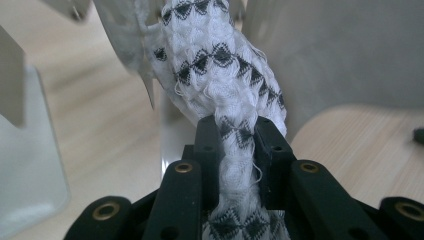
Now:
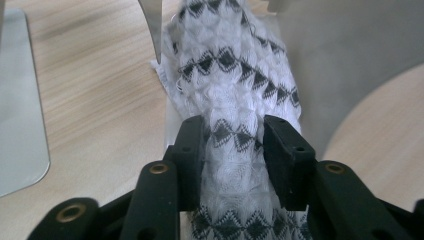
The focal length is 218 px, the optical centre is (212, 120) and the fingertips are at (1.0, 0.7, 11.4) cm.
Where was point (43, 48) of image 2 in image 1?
[55, 99]
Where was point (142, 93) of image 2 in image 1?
[139, 130]
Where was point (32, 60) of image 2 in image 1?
[46, 109]
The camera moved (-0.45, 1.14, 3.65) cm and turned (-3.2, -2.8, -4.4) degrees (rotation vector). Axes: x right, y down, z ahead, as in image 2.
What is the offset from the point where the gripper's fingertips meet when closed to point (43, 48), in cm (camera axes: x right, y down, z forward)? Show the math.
Match in image 1: (55, 99)
Lens distortion: small
Without the rotation = (55, 99) rotated by (3.2, 2.8, 4.4) degrees = (72, 76)
Disparity in x = 72 − 43 = 29 px
Pixels from centre = 72 − 212 = -140 px
Depth = (focal length × move right − pixels from centre × move ahead) ÷ disparity = (218 × (-0.45) − (-140) × 3.65) ÷ 29 = (-98.1 − (-511)) ÷ 29 = 412.9 ÷ 29 = 14.2 cm
Right of the camera = (x − centre x) × depth ÷ focal length = (43 − 212) × 14.2 ÷ 218 = -11.0 cm
Down from the camera = (y − centre y) × depth ÷ focal length = (48 − 120) × 14.2 ÷ 218 = -4.7 cm
From the fingertips = (right, down, depth) − fingertips = (-11.0, -4.7, 14.2) − (1.0, 0.7, 11.4) = (-12.0, -5.4, 2.8) cm
If I closed now, would that point be between the fingertips? no
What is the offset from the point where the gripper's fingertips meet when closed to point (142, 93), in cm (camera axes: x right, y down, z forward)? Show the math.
Match in image 1: (139, 130)
Lens distortion: small
Without the rotation = (139, 130) rotated by (3.2, 2.8, 4.4) degrees = (151, 113)
Disparity in y = 113 − 93 = 20 px
Pixels from centre = 113 − 120 = -7 px
Depth = (focal length × move down − pixels from centre × move ahead) ÷ disparity = (218 × 1.14 − (-7) × 3.65) ÷ 20 = (248.52 − (-25.55)) ÷ 20 = 274.07 ÷ 20 = 13.7 cm
Right of the camera = (x − centre x) × depth ÷ focal length = (142 − 212) × 13.7 ÷ 218 = -4.4 cm
Down from the camera = (y − centre y) × depth ÷ focal length = (93 − 120) × 13.7 ÷ 218 = -1.7 cm
From the fingertips = (right, down, depth) − fingertips = (-4.4, -1.7, 13.7) − (1.0, 0.7, 11.4) = (-5.4, -2.4, 2.3) cm
If I closed now, would that point be between the fingertips? no
